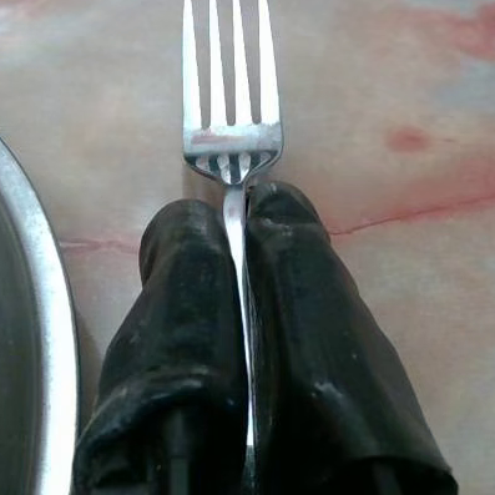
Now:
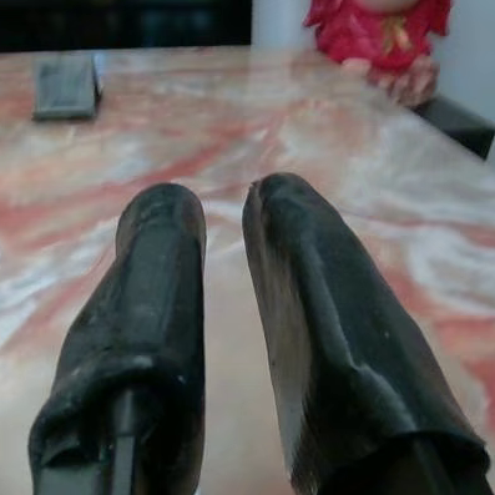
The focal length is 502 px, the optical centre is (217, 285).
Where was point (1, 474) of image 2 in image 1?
[14, 143]
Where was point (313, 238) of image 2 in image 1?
on the gripper
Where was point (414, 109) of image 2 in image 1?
out of view
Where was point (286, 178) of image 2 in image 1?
on the gripper
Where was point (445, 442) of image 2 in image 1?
on the gripper
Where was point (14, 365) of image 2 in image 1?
[25, 26]
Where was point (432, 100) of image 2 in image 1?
out of view
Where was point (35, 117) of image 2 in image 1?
out of view
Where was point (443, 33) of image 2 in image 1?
out of view
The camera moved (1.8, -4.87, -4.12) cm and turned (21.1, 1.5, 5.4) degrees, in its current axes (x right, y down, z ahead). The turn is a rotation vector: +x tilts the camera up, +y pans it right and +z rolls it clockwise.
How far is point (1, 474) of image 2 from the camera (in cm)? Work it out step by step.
In image 1: (14, 143)
Lens distortion: small
Corrected for the turn = (14, 143) rotated by (-21.1, -1.5, -5.4) degrees = (1, 351)
Disparity in y = 351 − 474 = -123 px
Pixels from centre = 351 − 285 = 66 px
Depth = (focal length × move down − pixels from centre × move ahead) ÷ disparity = (502 × (-4.87) − 66 × (-4.12)) ÷ (-123) = (-2444.74 − (-271.92)) ÷ (-123) = -2172.82 ÷ (-123) = 17.7 cm
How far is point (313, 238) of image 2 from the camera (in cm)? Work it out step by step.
In image 1: it moves with the camera, so can't triangulate
Estimated depth ≈ 7.5 cm
